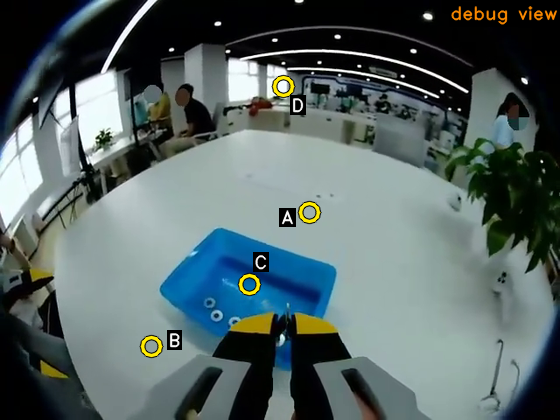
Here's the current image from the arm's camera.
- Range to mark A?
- 37 centimetres
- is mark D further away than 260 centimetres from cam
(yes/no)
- yes
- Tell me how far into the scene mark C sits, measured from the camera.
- 23 centimetres
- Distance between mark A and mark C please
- 19 centimetres
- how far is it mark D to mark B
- 680 centimetres
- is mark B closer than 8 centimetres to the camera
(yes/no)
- no
